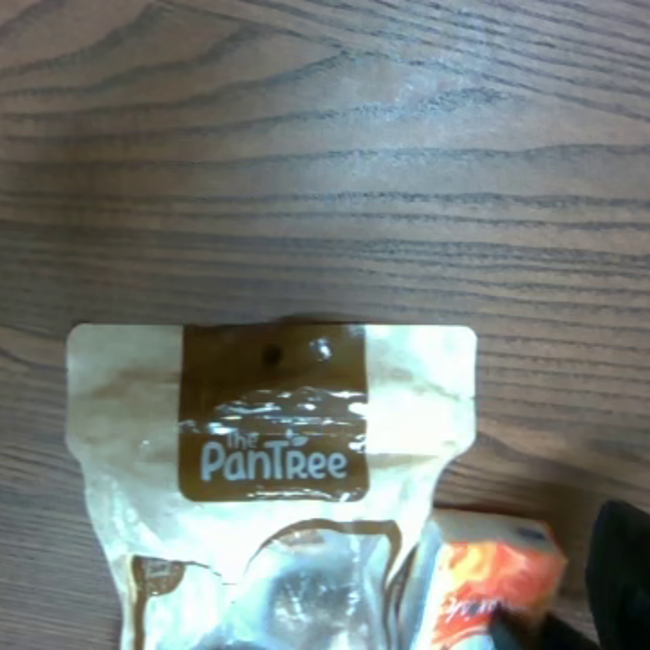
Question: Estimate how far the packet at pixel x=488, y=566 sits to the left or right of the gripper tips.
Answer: Should be 3.4 inches to the right.

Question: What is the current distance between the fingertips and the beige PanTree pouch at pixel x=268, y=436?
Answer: 4.6 inches in a straight line.

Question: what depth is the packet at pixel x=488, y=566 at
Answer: It's 9.0 inches away.

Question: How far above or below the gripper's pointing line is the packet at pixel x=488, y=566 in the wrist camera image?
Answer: Jog 4.4 inches down.

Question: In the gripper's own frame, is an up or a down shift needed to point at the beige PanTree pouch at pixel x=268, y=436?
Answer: Shift down.

